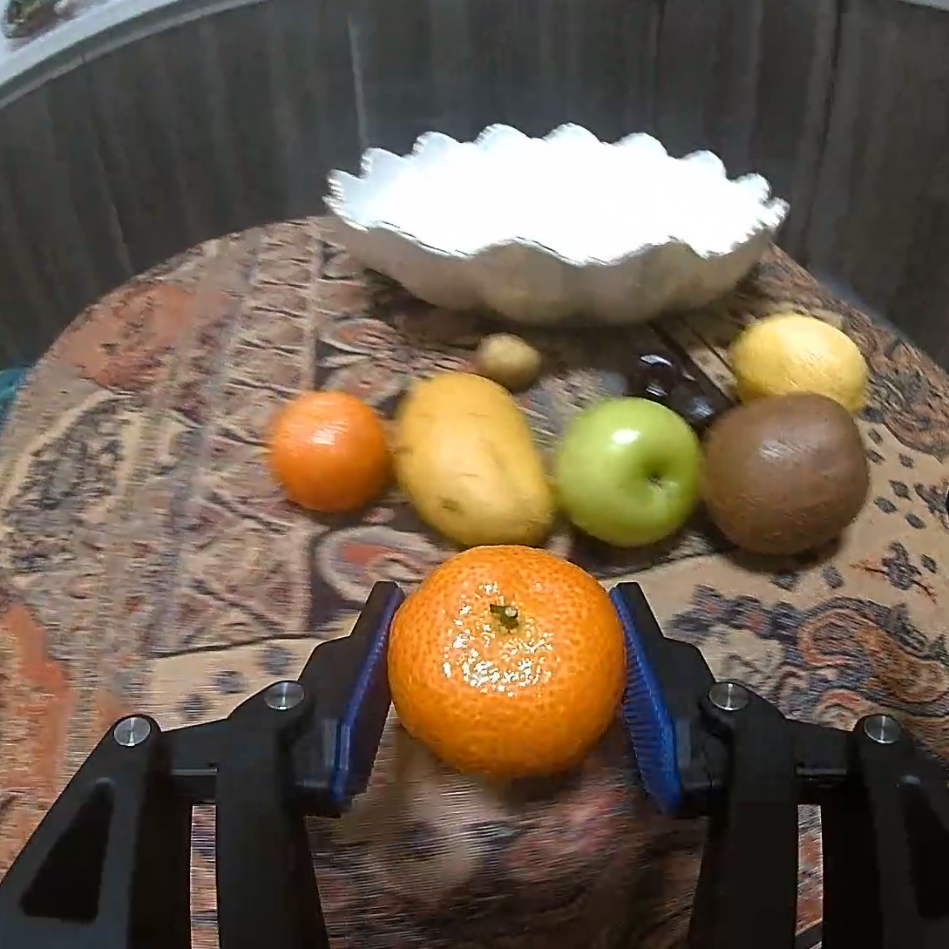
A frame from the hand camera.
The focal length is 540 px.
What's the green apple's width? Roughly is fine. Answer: 5 cm
